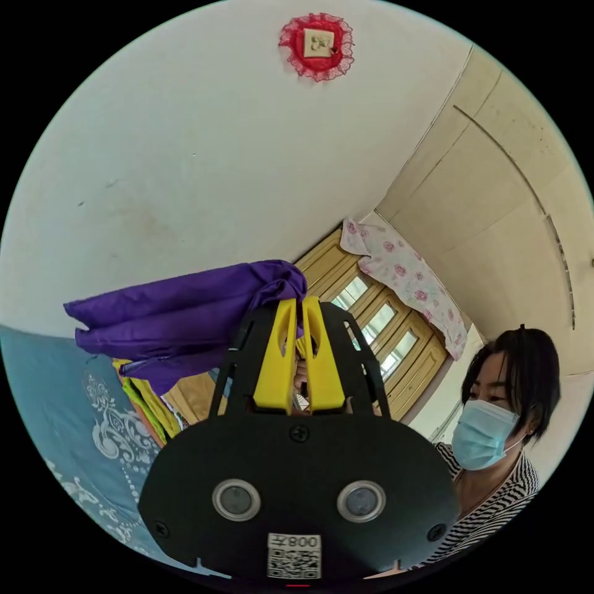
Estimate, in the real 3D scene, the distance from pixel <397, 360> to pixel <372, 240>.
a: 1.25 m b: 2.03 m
a: 1.25 m
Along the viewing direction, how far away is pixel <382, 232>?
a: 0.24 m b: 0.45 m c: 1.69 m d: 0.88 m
c: 1.69 m
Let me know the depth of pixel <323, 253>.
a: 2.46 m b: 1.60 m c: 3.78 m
b: 1.60 m
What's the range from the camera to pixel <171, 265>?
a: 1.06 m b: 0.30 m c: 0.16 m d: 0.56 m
d: 0.56 m
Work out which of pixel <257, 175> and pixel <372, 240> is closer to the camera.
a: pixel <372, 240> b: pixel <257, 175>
b: pixel <257, 175>
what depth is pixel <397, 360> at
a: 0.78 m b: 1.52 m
b: 1.52 m
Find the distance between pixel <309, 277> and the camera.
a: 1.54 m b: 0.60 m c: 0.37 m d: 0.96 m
a: 1.54 m
